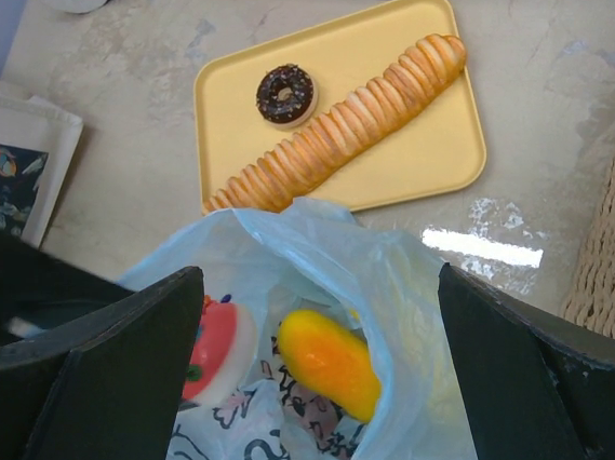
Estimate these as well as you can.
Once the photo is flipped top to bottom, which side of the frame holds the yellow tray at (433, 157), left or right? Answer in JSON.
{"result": "right"}
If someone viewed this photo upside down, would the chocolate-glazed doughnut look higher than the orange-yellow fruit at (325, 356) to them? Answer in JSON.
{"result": "no"}
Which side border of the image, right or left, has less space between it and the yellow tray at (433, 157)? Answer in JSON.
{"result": "right"}
